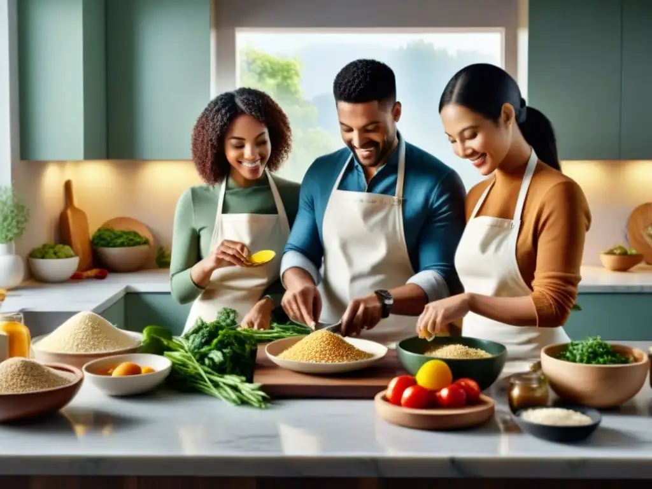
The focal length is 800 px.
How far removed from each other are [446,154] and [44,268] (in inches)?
88.5

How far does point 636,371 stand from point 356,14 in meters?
3.09

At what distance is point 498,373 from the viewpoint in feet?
6.23

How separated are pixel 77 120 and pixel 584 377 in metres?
2.95

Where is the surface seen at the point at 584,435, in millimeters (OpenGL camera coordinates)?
(508, -375, -1563)

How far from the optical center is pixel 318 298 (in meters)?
2.53

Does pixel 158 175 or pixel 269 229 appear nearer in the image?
pixel 269 229

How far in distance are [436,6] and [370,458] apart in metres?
3.37

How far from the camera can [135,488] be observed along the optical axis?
1605mm

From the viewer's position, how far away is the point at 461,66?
4.46 meters

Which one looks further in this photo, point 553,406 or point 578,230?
point 578,230

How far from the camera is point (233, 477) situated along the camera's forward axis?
63.1 inches

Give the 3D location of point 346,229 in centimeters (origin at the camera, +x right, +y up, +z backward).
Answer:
(7, 5, -274)

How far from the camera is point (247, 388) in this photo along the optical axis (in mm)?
1847

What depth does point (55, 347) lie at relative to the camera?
208cm

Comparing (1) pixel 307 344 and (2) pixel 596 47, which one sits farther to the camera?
(2) pixel 596 47

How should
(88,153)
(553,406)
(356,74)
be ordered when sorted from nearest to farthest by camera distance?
(553,406)
(356,74)
(88,153)

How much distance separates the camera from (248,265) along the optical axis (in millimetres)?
2729

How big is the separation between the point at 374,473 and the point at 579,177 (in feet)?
11.1

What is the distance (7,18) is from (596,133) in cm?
295

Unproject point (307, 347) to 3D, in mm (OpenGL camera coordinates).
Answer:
(-48, -263, -2025)

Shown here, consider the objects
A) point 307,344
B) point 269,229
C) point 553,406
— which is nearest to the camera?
point 553,406

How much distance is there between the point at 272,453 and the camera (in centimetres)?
152
